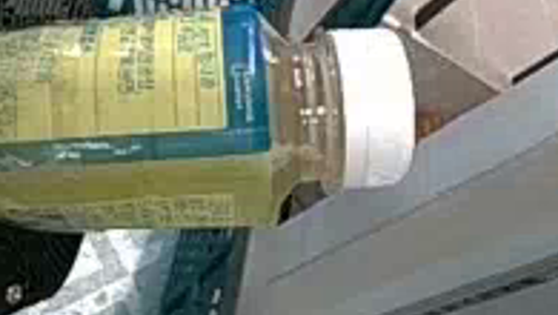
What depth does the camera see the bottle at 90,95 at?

Around 13.6 centimeters

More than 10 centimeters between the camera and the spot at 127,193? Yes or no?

Yes

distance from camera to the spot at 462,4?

Around 136.1 centimeters

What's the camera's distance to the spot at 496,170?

Around 27.0 centimeters

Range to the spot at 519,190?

Around 27.8 centimeters

